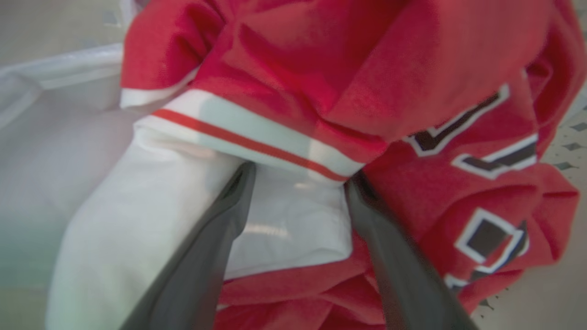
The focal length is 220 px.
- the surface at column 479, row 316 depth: 4.0 in.
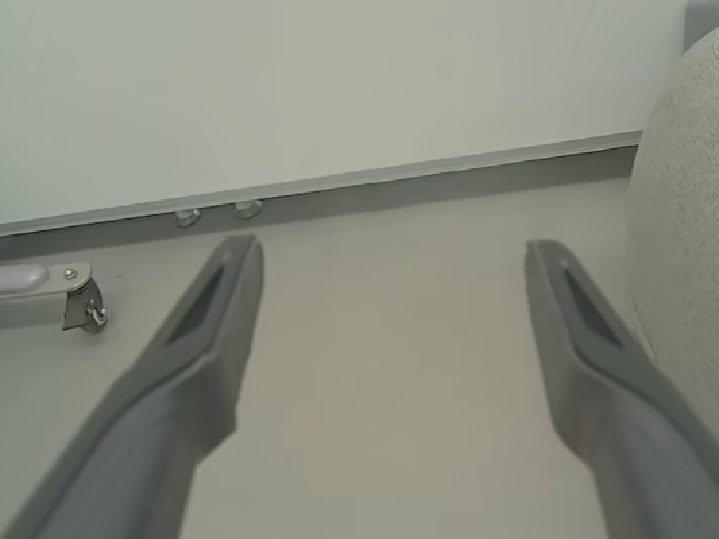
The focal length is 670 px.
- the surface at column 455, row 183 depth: 36.5 in.
